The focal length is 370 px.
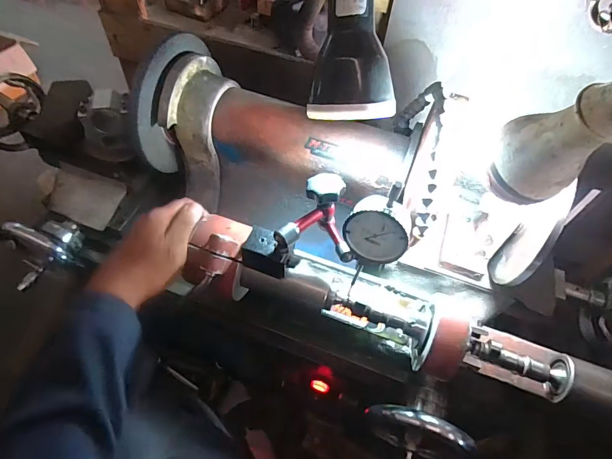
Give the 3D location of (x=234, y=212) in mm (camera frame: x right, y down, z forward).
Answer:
(-114, -27, 597)

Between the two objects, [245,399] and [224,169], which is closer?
[224,169]

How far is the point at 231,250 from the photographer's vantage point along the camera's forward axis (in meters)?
0.375

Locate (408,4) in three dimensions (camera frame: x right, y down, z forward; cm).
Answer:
(15.5, -33.9, 56.4)

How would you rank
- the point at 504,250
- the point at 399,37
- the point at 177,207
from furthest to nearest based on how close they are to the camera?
the point at 399,37 > the point at 504,250 > the point at 177,207

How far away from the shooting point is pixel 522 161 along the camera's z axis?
312mm

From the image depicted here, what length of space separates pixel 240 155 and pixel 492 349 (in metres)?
0.383

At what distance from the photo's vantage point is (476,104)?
0.633 metres

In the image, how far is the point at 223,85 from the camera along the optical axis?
491mm

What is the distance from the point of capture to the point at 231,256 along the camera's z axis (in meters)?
0.378

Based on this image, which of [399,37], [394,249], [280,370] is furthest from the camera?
[280,370]

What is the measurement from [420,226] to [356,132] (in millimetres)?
152

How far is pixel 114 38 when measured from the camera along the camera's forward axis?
2.649 ft

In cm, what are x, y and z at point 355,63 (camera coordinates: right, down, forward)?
(4.4, -14.8, 33.5)

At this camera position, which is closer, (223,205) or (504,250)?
(504,250)

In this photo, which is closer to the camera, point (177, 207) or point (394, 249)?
point (394, 249)

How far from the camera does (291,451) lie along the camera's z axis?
0.776 metres

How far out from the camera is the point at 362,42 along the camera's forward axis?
1.074ft

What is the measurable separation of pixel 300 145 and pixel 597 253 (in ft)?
2.550

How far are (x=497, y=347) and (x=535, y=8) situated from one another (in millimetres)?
457

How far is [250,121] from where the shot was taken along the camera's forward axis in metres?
0.474

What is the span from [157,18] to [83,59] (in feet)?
2.169

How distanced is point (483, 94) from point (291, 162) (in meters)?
0.364
